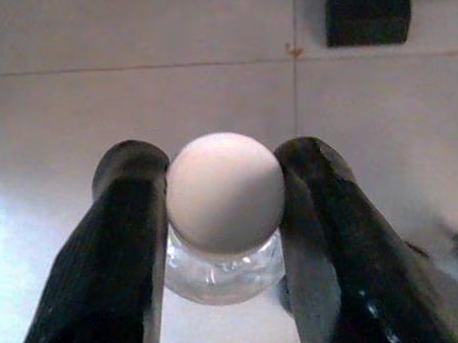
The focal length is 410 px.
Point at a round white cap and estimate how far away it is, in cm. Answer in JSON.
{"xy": [225, 192], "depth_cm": 8.5}
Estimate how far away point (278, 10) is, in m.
0.643
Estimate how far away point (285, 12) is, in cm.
64.1
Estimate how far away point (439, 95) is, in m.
0.611
